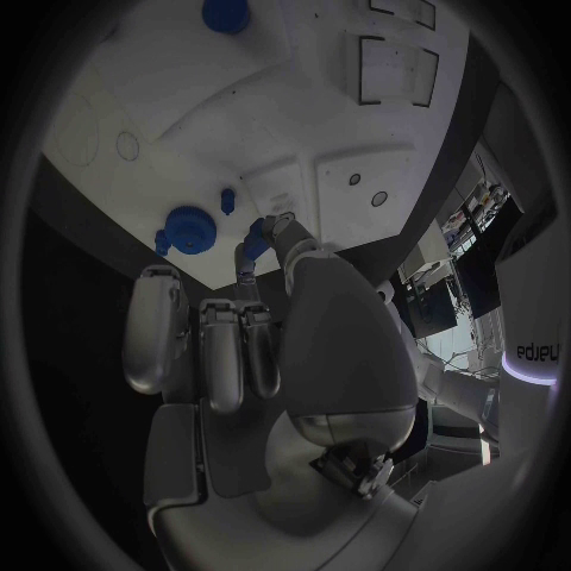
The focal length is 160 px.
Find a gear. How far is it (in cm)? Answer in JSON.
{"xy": [188, 227], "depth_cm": 15.0}
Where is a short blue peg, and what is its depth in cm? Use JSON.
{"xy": [226, 199], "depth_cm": 13.7}
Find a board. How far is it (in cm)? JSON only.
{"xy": [286, 108], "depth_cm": 9.0}
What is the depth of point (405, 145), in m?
0.111
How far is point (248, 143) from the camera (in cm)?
10.8
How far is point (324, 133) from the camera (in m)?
0.109
